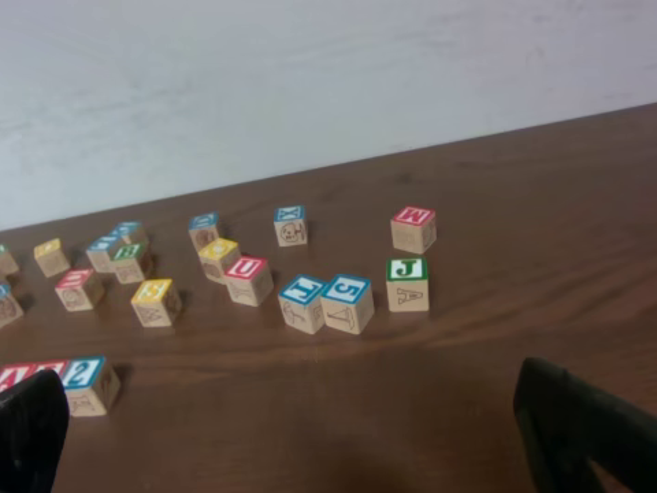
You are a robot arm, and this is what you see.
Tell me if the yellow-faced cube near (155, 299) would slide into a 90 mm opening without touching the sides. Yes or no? Yes.
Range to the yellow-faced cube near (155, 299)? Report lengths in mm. The camera is separated from the yellow-faced cube near (155, 299) by 379 mm.
